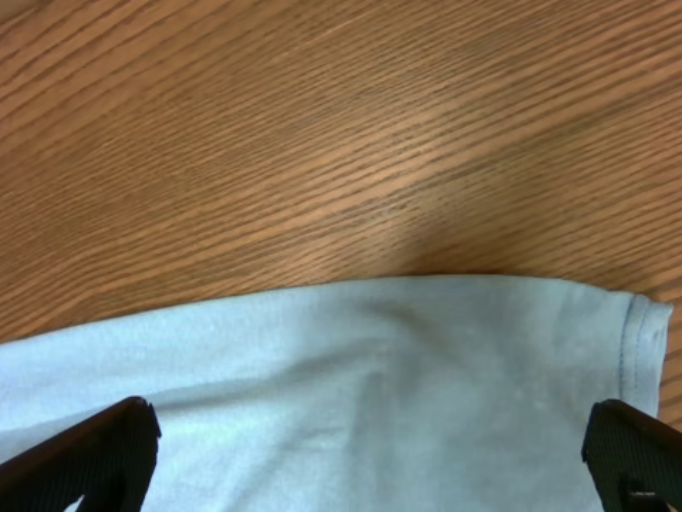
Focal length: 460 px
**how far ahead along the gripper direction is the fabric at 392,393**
Projected onto the approach axis, the distance from the fingertips to the fabric at 392,393 comes to 10.5 cm.

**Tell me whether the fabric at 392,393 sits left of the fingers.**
Nope

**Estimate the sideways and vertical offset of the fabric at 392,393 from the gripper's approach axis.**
The alignment correction needed for the fabric at 392,393 in the gripper frame is 1.0 cm to the right and 8.4 cm down.

